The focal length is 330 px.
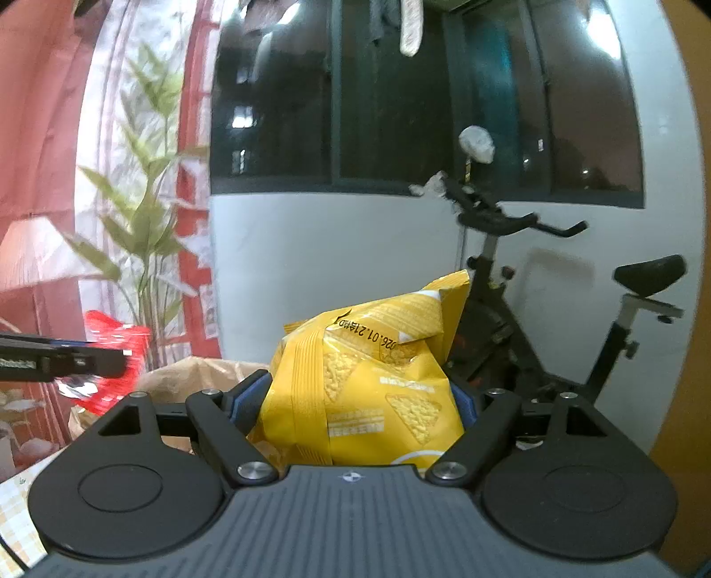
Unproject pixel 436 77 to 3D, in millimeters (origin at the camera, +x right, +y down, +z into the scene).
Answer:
(468, -1209, 1517)

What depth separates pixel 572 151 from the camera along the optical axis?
42.66 inches

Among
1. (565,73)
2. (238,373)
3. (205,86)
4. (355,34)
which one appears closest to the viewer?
(238,373)

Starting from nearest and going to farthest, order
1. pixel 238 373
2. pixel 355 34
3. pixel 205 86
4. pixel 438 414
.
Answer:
pixel 438 414, pixel 238 373, pixel 205 86, pixel 355 34

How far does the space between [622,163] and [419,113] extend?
3.425 ft

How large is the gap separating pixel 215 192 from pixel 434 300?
111.5 centimetres

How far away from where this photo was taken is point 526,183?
1368 mm

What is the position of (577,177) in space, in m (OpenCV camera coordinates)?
(0.938, -0.489, 1.083)

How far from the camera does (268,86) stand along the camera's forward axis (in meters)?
1.202

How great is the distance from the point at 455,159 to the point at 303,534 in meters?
1.831

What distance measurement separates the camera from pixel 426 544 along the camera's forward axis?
3.8 cm

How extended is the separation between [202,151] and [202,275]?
330 mm

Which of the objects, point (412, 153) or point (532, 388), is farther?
point (412, 153)

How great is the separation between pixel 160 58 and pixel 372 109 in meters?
1.092

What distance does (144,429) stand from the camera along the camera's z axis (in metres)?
0.064

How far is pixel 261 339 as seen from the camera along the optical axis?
47.88 inches

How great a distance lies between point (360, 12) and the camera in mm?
1231

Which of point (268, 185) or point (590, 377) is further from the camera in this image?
point (268, 185)

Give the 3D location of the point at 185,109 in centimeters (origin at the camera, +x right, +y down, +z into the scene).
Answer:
(-42.1, -46.7, 66.1)

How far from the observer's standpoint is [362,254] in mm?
1357

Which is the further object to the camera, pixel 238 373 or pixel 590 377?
pixel 590 377

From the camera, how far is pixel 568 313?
109.4 cm

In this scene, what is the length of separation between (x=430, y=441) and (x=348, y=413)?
0.089ft
